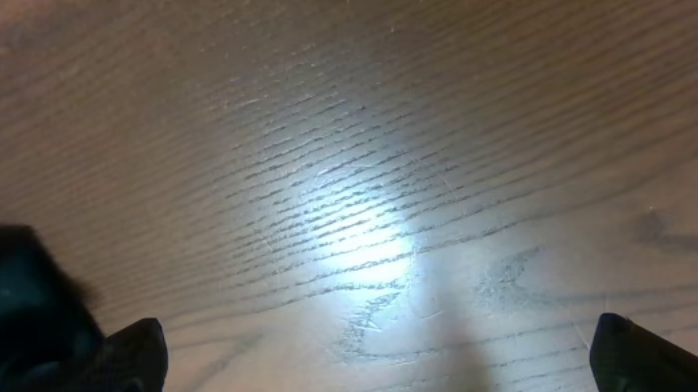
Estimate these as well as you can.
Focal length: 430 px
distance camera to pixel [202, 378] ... 27.2 cm
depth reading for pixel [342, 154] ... 20.0 cm
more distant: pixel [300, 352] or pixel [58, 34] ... pixel [300, 352]
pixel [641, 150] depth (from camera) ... 18.6 cm
